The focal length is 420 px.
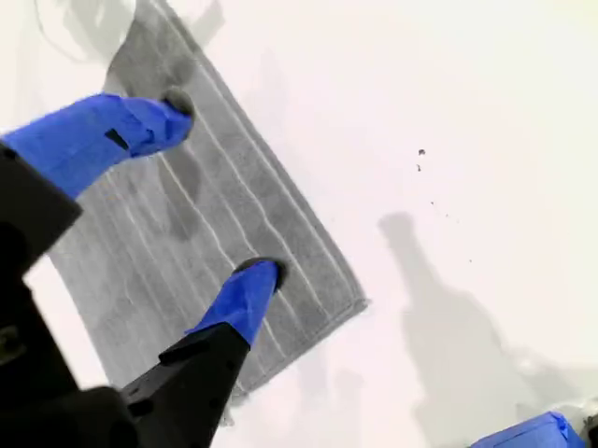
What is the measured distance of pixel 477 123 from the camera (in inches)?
8.56

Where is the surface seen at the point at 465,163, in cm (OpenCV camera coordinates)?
(8.5, -3.1, 22.1)

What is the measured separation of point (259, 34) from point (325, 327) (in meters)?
0.206

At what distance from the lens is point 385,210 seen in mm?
247

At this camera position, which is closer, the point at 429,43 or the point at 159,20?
the point at 429,43

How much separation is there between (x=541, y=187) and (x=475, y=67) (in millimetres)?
69

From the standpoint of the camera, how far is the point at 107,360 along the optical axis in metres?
0.412

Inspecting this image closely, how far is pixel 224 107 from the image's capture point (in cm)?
31.6

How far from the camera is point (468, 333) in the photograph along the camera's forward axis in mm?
224

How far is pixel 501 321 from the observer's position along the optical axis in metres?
0.214

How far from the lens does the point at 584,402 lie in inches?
7.69

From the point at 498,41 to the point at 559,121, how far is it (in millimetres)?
50

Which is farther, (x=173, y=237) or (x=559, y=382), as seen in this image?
(x=173, y=237)

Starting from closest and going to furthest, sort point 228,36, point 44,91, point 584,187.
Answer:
point 584,187 → point 228,36 → point 44,91

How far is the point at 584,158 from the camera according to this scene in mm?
193

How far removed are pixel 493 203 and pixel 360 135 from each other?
0.085 m

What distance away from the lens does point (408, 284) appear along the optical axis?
0.241 metres

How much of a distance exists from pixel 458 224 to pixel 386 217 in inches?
1.60

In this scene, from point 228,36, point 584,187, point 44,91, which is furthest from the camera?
point 44,91

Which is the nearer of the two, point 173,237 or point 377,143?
point 377,143

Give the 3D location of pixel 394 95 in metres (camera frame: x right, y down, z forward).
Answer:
(0.053, -0.073, 0.242)

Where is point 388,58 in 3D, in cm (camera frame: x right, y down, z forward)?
(4.9, -9.5, 24.3)

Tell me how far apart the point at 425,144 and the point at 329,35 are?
9.5cm
